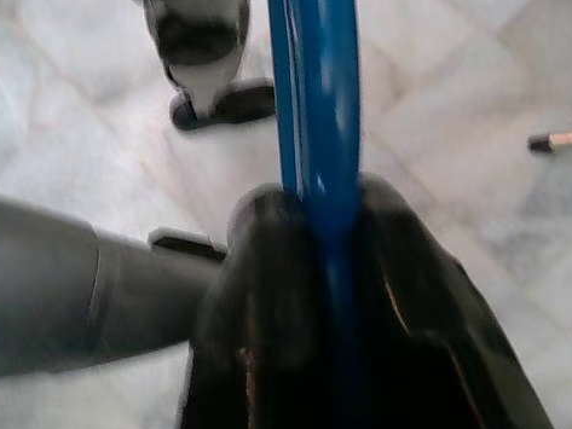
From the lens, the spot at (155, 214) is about 830 mm away.
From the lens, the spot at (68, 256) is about 265 mm away.
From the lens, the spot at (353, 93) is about 71 mm away.
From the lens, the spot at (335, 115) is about 71 mm away.
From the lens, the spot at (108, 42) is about 877 mm away.
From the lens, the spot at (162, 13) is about 429 mm away.
